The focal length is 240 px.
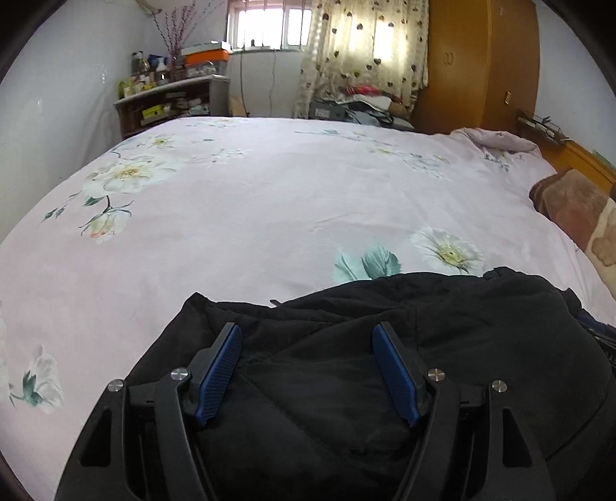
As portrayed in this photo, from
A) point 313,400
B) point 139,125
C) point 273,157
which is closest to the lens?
point 313,400

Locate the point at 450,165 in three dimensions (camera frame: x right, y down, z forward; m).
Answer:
(0.440, -0.298, 0.564)

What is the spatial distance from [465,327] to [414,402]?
10.5 cm

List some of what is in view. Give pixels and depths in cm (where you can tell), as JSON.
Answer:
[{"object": "black padded garment", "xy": [347, 347], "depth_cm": 12.7}, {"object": "wardrobe", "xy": [481, 62]}, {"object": "floral bedsheet", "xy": [270, 200], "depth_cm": 28.8}, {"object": "bed", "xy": [250, 216], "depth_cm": 26.1}]

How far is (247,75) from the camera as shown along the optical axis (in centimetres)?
125.7

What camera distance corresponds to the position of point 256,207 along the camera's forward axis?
0.900 feet

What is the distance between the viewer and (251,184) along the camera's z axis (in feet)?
1.036

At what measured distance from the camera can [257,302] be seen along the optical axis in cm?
18.3

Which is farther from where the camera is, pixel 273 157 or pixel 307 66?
pixel 307 66

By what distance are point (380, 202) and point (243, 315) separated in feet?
0.857

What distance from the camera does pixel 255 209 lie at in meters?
0.273

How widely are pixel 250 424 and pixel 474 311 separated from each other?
0.167m

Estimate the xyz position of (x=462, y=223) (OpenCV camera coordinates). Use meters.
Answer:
(0.252, -0.065, 0.309)

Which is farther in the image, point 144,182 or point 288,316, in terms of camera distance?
point 144,182

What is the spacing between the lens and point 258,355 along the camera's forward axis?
4.94 inches

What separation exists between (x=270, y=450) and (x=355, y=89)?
1.694 m

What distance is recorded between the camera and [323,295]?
162 mm

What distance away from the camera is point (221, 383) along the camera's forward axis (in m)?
0.086
